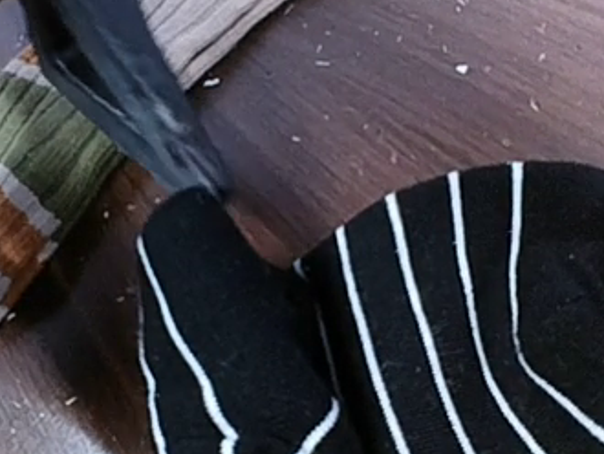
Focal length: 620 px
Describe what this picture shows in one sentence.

A dark gripper finger touches black fabric with thin white stripes, which looks like a sock or socks, on a dark wooden surface scattered with small white specks, with a green, orange and beige ribbed fabric at the upper left.

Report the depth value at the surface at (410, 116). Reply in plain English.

In this image, the depth of the surface at (410, 116) is roughly 0.147 m.

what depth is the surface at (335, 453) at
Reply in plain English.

The distance from the camera to the surface at (335, 453) is 0.089 m.

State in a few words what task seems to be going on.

Handling striped socks or similar fabric

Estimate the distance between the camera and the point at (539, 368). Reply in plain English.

By my estimate, the point at (539, 368) is 0.096 m from the camera.

